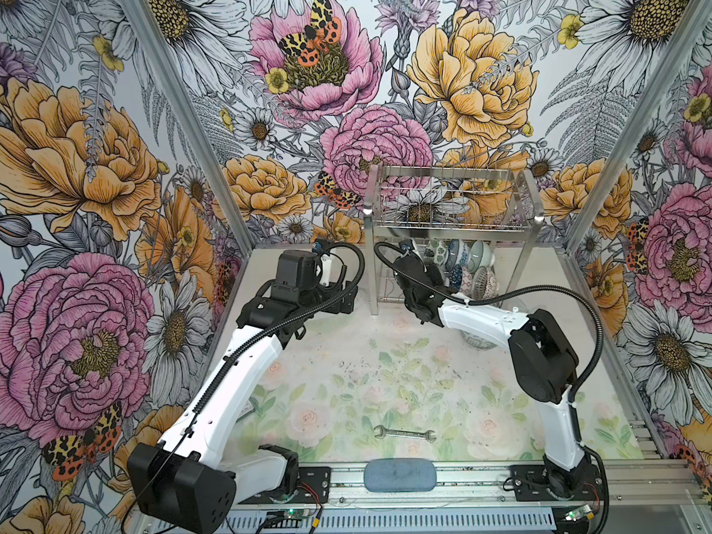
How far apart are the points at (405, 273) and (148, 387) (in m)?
0.633
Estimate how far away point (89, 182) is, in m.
0.612
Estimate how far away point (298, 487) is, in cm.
74.0
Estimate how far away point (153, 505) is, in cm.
40.9
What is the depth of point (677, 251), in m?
0.814
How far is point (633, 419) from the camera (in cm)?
87.2
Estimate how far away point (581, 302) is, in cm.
53.6
